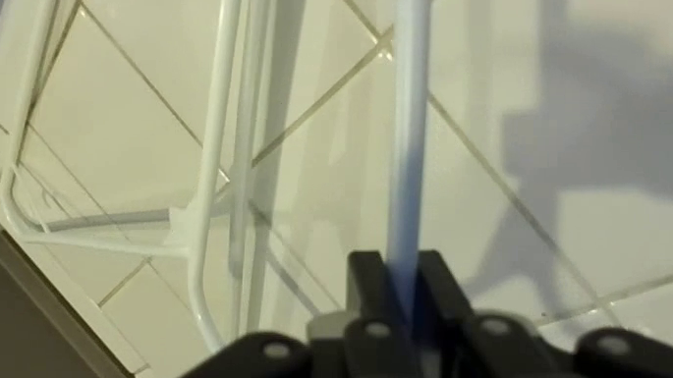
1. Report the point-to-point distance between the spot at [439, 43] and the spot at [158, 248]. Use cm.
approx. 22.1 centimetres
2. Would you say the spot at [62, 140] is behind the spot at [439, 43], depth-wise, from the camera's view?
yes
3. What's the camera's distance to the spot at [80, 15]? Use cm.
approx. 32.0 centimetres
4. What depth does the camera see the spot at [303, 252] at? Use cm.
approx. 32.3 centimetres
5. In this image, which is closer: the spot at [158, 248] or the spot at [75, 19]?
the spot at [75, 19]
